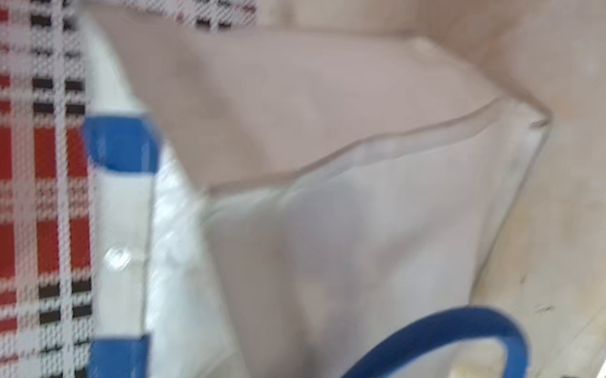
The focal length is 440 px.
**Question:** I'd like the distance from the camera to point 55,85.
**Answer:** 67.9 cm

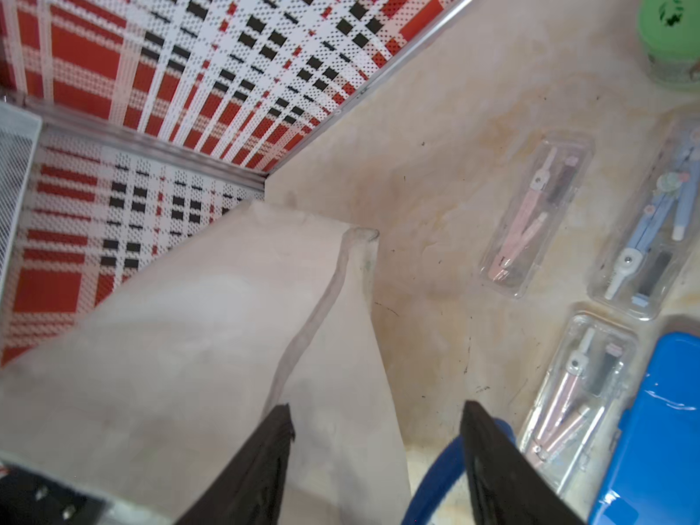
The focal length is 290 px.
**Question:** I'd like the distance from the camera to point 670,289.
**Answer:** 19.8 cm

